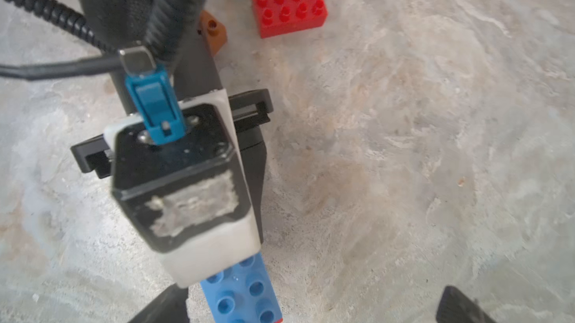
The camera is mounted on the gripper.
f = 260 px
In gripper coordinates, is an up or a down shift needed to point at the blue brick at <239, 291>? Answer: Down.
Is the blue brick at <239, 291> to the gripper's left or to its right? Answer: Left.
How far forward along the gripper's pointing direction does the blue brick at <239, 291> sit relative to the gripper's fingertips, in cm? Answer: Roughly 4.8 centimeters.
